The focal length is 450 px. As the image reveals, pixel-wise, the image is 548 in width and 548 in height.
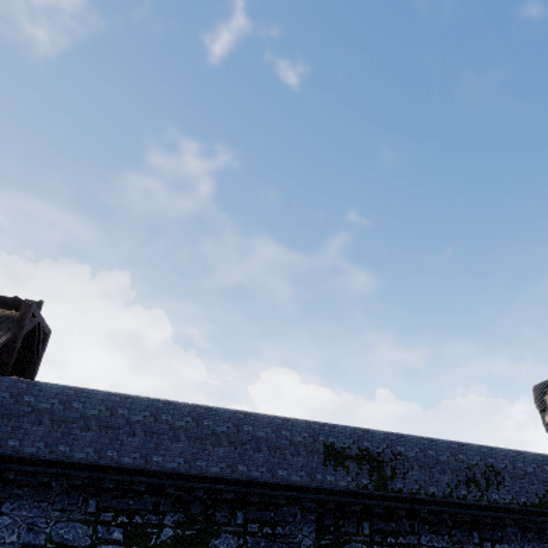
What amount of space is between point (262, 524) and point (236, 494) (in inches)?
58.5

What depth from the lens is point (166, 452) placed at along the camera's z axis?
1577 cm

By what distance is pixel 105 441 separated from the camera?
1562cm

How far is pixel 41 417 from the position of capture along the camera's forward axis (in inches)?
617

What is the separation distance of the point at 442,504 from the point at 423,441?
261cm

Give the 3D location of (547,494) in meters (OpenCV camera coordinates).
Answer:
(12.29, 9.94, 17.56)

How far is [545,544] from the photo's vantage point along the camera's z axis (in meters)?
16.9

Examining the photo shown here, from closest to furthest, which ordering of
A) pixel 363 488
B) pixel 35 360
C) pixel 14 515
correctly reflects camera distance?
1. pixel 14 515
2. pixel 363 488
3. pixel 35 360

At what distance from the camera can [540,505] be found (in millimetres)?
17240

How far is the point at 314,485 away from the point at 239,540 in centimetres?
329

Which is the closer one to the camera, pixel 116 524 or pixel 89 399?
pixel 116 524

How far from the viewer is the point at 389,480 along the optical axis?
16645 millimetres

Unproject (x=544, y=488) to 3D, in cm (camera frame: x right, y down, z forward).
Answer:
(1220, 972, 1766)

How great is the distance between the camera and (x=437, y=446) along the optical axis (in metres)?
17.7

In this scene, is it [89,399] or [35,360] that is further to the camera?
[35,360]

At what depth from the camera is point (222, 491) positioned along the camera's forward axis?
1562cm

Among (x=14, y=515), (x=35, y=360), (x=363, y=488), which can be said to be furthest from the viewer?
(x=35, y=360)

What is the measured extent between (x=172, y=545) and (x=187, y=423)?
13.7 feet

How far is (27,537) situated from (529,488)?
19486 mm

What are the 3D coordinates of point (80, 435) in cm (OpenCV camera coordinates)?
(-657, 570, 1558)

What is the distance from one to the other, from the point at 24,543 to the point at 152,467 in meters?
4.26

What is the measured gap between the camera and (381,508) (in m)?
16.2

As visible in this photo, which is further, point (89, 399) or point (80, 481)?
point (89, 399)
